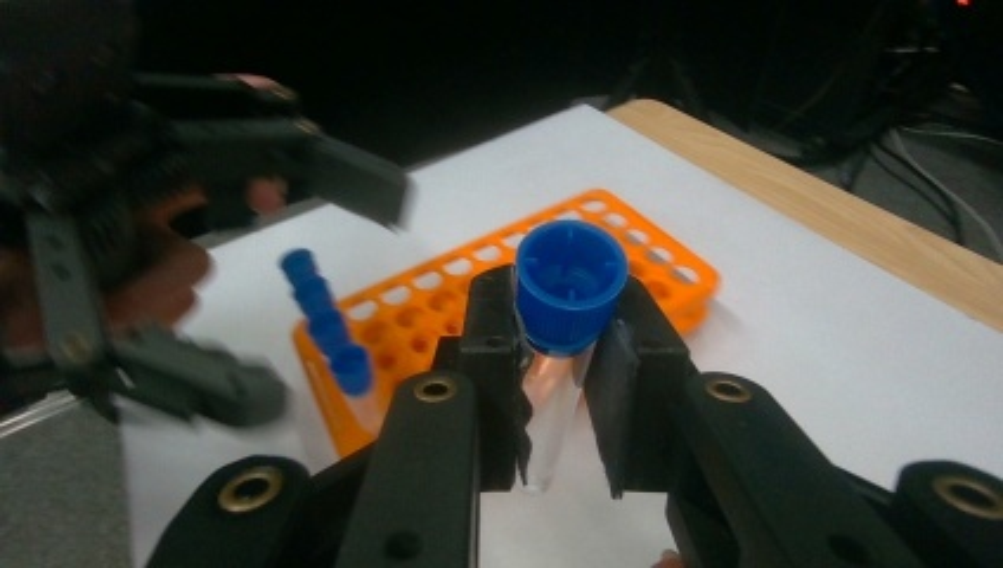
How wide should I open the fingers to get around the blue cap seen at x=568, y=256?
0.6 in, roughly.
